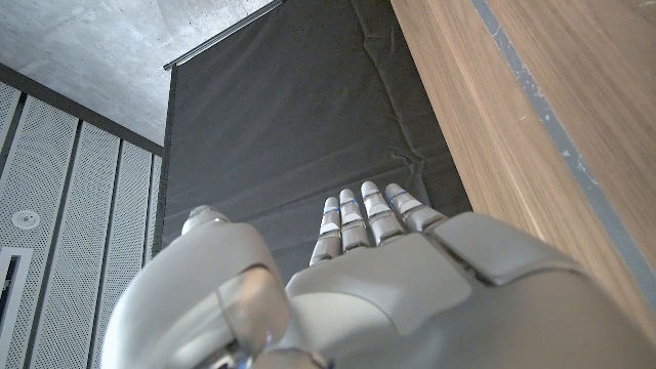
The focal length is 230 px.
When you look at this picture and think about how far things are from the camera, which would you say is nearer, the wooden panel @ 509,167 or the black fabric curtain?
The wooden panel

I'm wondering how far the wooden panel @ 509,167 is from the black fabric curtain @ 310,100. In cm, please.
52.2 cm

